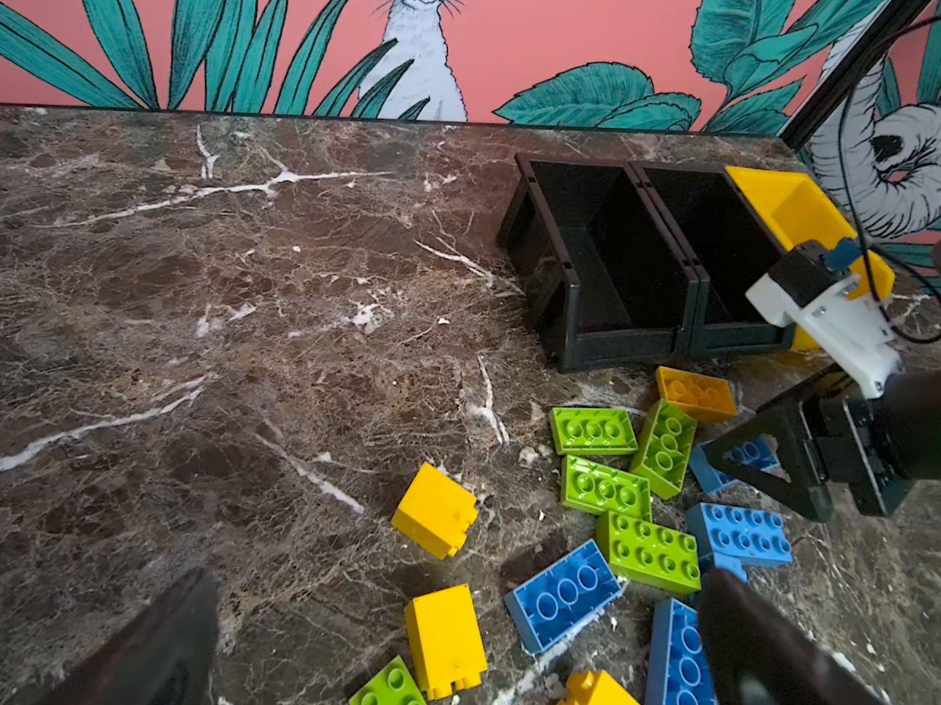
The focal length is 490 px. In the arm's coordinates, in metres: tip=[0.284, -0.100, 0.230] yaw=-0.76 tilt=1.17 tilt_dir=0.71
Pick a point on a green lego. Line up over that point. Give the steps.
Green lego: at (650, 553)
Spot straight below the gripper: (346, 695)
Offset right in the picture ≈ 0.184 m
Offset up in the picture ≈ 0.070 m
Picture right, in the arm's axes = (cos(yaw), sin(yaw)) = (cos(-0.76), sin(-0.76)) = (0.725, -0.689)
Picture up, in the arm's axes = (-sin(yaw), cos(yaw)) = (0.689, 0.725)
Move = offset right * picture right + offset up * picture up = 0.184 * (0.725, -0.689) + 0.070 * (0.689, 0.725) = (0.182, -0.076) m
New position = tip + move = (0.284, -0.100) + (0.182, -0.076) = (0.466, -0.176) m
Length of the move = sqrt(0.182^2 + (-0.076)^2) = 0.197 m
Already lined up (within 0.02 m)? 0.197 >= 0.02, so no
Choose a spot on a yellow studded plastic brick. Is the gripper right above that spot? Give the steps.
Yellow studded plastic brick: at (435, 514)
Spot straight below the gripper: (346, 695)
Offset right in the picture ≈ 0.038 m
Offset up in the picture ≈ 0.079 m
Picture right, in the arm's axes = (cos(yaw), sin(yaw)) = (cos(-0.76), sin(-0.76)) = (0.725, -0.689)
Picture up, in the arm's axes = (-sin(yaw), cos(yaw)) = (0.689, 0.725)
Move = offset right * picture right + offset up * picture up = 0.038 * (0.725, -0.689) + 0.079 * (0.689, 0.725) = (0.082, 0.031) m
New position = tip + move = (0.284, -0.100) + (0.082, 0.031) = (0.366, -0.069) m
Length of the move = sqrt(0.082^2 + 0.031^2) = 0.088 m
Lined up (within 0.02 m)? 0.088 >= 0.02, so no
